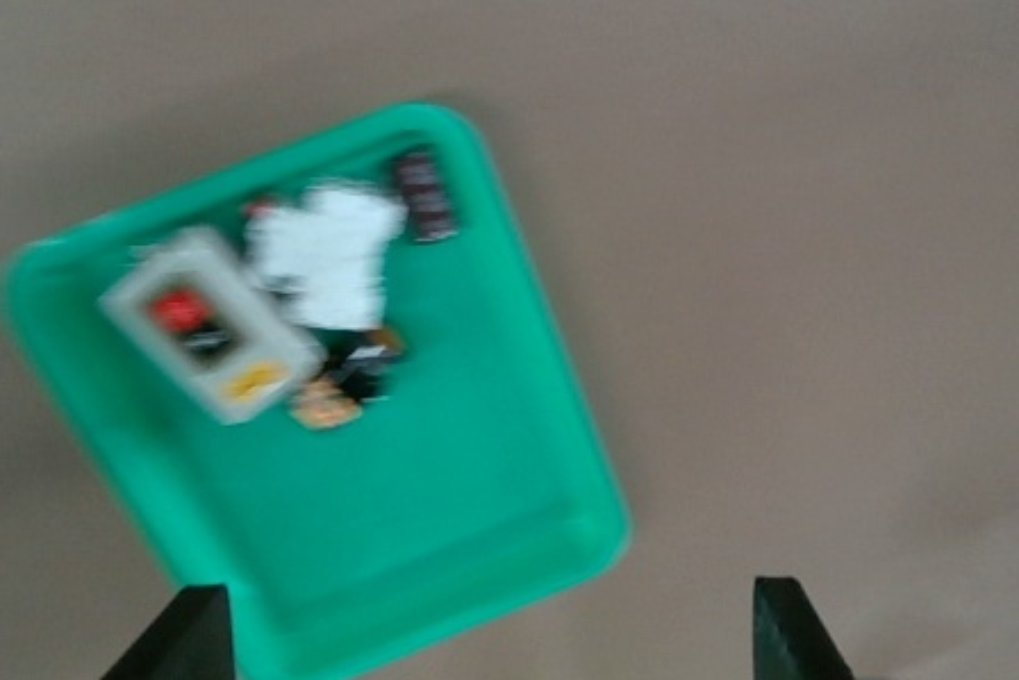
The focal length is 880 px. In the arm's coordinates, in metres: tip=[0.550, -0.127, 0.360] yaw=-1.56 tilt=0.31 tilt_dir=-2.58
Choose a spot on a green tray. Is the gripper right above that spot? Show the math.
Green tray: at (387, 533)
Going straight down, the gripper lands at: (429, 172)
Offset right in the image ≈ -0.042 m
Offset up in the image ≈ -0.243 m
Image right, in the arm's axes = (cos(yaw), sin(yaw)) = (cos(-1.56), sin(-1.56)) = (0.011, -1.000)
Image up, in the arm's axes = (-sin(yaw), cos(yaw)) = (1.000, 0.011)
Move = offset right × image right + offset up × image up = -0.042 × (0.011, -1.000) + (-0.243) × (1.000, 0.011) = (-0.243, 0.039) m
Target = tip + move = (0.550, -0.127) + (-0.243, 0.039) = (0.307, -0.088) m
Distance to move = √((-0.243)² + 0.039²) = 0.246 m
Lined up (within 0.02 m)? 0.246 ≥ 0.02, so no
